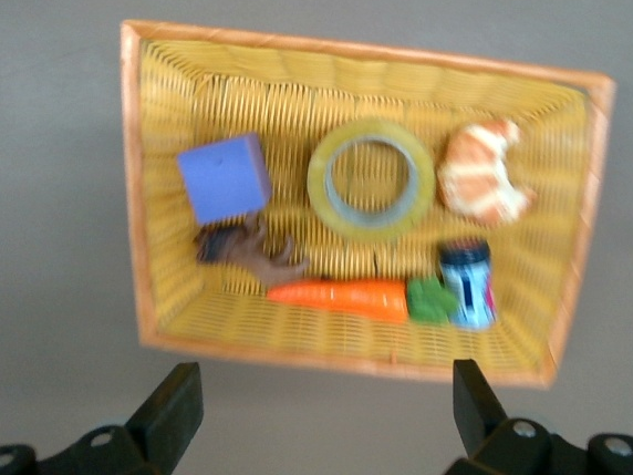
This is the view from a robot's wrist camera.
Question: To move the orange wicker tray at (x=200, y=84) farther from the middle of the picture, which way would it have to go, right or left?
Answer: Left.

Question: To move the orange wicker tray at (x=200, y=84) toward the frame edge it is already nearest, should the wrist yaw right or left?
Answer: Right.

